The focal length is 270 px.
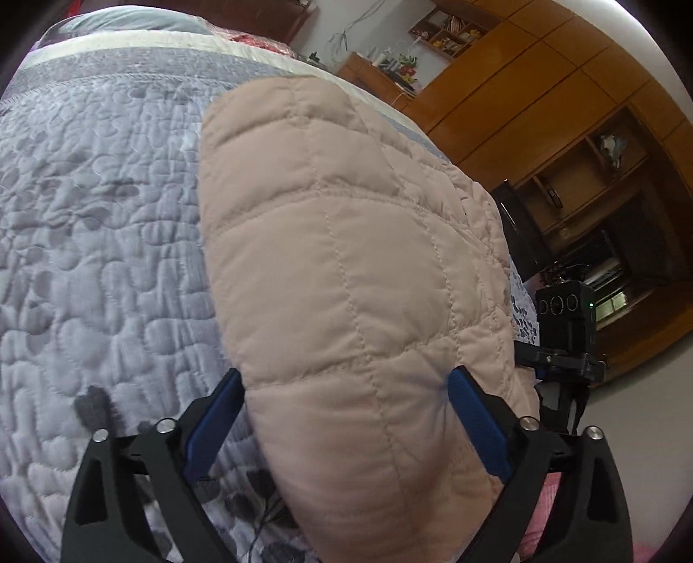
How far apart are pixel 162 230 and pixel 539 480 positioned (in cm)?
19.8

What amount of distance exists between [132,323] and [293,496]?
106 millimetres

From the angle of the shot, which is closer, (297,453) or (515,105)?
(297,453)

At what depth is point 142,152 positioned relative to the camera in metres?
0.135

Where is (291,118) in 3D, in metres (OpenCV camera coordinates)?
(-0.025, -0.081, 0.102)

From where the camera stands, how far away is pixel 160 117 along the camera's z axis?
156mm

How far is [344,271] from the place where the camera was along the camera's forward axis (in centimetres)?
9.2

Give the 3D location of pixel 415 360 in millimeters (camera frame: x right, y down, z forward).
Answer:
(27, 25, 98)

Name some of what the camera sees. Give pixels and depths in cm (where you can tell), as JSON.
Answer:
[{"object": "grey quilted bedspread", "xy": [86, 238]}, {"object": "beige quilted jacket", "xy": [346, 260], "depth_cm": 9.3}]

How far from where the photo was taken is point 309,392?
81 mm

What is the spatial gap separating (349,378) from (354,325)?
1.7cm

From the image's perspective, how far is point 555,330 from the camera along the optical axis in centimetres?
23.5

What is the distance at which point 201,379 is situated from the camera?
0.111 metres

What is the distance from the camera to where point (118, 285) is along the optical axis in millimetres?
99

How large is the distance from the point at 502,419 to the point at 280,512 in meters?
0.115

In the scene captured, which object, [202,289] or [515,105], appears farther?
[515,105]

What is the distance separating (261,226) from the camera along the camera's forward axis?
0.302 feet

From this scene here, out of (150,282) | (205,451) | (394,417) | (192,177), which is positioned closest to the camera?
(205,451)
